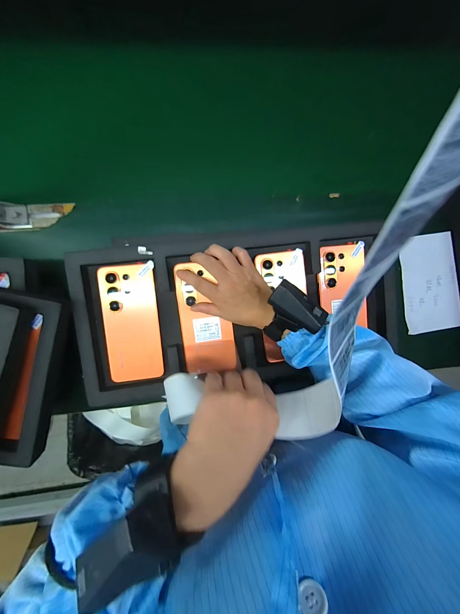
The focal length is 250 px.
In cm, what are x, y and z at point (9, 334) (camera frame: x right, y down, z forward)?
(-25.1, 3.1, 28.1)

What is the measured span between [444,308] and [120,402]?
67.9 cm

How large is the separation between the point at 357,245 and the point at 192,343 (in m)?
0.299

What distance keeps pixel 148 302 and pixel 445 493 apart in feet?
1.215

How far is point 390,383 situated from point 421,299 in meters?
0.397

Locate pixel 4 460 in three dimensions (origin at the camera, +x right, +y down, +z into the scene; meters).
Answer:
(-0.287, 0.195, 0.315)

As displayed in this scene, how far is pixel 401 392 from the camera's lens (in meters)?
0.241

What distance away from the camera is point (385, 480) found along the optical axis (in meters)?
0.214

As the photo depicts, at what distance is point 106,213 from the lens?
17.90 inches

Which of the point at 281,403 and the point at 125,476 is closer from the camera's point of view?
the point at 125,476

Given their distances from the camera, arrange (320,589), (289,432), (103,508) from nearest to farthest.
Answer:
(320,589), (103,508), (289,432)

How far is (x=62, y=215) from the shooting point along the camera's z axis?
1.495 feet

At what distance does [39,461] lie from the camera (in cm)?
130.8

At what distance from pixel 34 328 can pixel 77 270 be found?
0.303 feet

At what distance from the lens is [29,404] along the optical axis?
316 millimetres

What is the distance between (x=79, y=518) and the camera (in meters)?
0.177

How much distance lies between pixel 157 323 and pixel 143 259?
9.7cm

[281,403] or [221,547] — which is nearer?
[221,547]

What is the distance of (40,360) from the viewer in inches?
12.53

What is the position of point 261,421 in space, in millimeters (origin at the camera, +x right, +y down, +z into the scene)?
(27, 99, 213)

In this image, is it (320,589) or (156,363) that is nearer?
(320,589)

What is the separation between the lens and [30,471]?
50.35 inches

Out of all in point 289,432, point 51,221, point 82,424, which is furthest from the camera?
point 82,424
